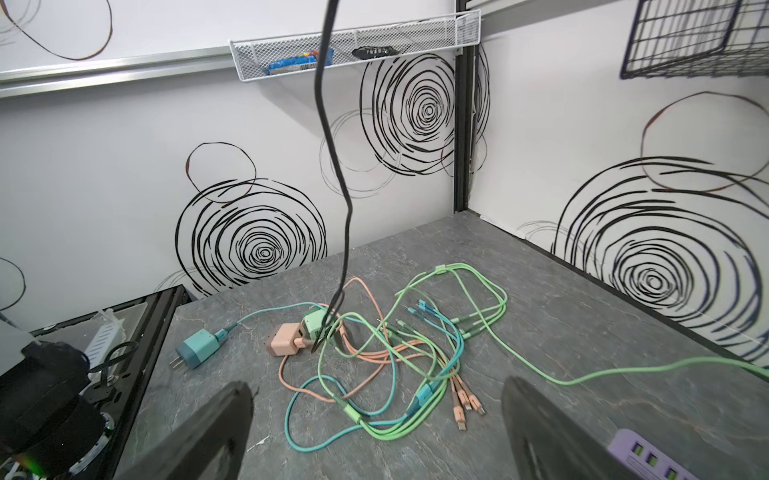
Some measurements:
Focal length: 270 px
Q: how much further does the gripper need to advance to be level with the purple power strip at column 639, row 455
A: 6.7 centimeters.
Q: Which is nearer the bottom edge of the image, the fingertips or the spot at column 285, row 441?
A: The spot at column 285, row 441.
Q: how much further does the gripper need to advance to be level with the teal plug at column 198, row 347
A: 23.9 centimeters.
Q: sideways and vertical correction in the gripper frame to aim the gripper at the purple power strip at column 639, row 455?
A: 23.6 centimeters to the right, 18.2 centimeters down.
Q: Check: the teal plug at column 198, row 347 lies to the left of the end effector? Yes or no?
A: Yes.
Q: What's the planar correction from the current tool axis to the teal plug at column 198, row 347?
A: 26.8 centimeters to the left, 23.9 centimeters down.
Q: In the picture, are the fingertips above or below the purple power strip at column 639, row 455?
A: Above.
